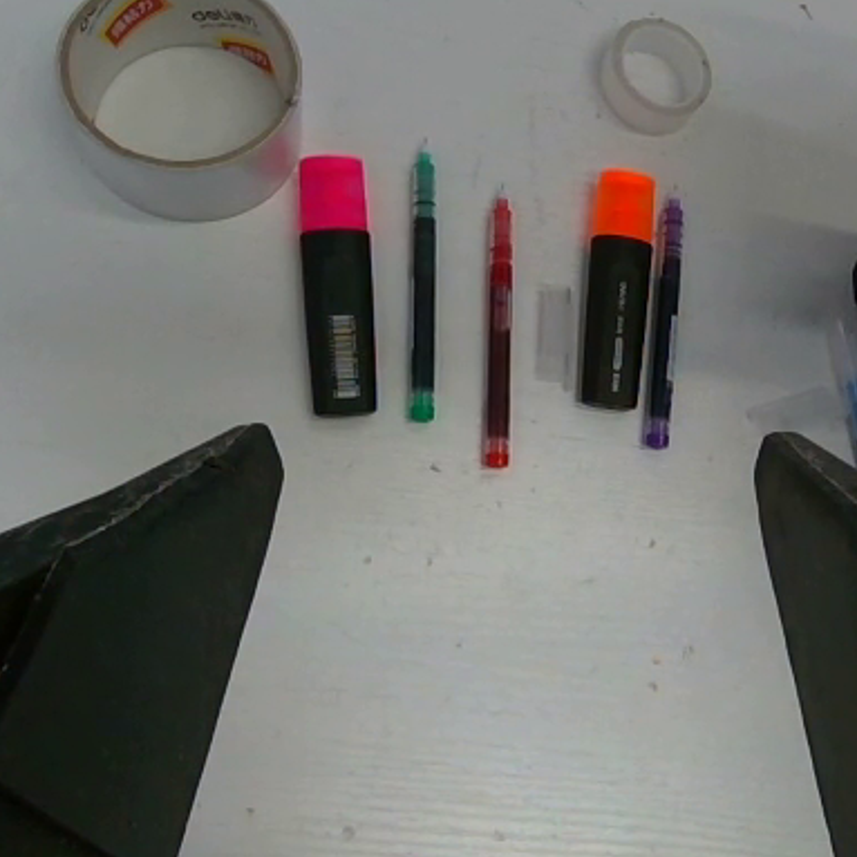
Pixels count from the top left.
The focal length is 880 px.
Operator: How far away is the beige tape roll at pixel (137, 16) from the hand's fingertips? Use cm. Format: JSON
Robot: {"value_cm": 28.2}
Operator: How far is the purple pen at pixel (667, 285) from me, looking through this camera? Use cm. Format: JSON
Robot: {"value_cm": 38.6}
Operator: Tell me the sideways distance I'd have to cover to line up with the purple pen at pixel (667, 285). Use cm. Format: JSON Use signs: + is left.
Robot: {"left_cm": -5.8}
